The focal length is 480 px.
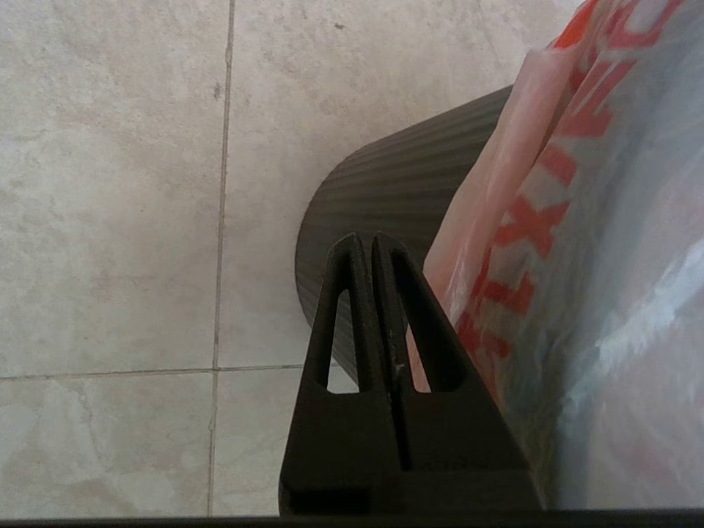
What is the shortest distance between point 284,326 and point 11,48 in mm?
246

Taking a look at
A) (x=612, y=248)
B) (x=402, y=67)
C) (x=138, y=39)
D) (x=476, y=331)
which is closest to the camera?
(x=612, y=248)

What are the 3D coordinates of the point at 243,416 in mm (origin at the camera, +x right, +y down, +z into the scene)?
(-82, 115, 353)

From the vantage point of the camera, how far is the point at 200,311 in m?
0.332

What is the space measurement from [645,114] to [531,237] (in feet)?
0.091

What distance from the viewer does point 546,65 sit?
4.30 inches

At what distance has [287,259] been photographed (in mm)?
353

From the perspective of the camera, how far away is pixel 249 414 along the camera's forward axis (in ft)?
1.165

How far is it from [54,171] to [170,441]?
19.9 centimetres

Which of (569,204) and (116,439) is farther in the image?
(116,439)

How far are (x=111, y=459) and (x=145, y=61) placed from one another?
269mm

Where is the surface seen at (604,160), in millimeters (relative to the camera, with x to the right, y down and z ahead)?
(44, -18, 87)

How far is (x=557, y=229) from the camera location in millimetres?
91

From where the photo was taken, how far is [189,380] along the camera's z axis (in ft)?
1.100

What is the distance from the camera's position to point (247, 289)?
13.55 inches

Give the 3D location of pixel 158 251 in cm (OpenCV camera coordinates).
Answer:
(-13.1, -0.9, 31.7)

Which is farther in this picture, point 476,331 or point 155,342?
point 155,342

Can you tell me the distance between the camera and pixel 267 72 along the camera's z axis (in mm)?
331

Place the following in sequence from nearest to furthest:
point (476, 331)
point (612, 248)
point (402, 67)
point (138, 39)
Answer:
1. point (612, 248)
2. point (476, 331)
3. point (138, 39)
4. point (402, 67)

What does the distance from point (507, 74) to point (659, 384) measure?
0.379 metres

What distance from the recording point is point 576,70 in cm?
10.4

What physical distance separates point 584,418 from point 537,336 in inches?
0.62

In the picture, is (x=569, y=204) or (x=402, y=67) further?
(x=402, y=67)
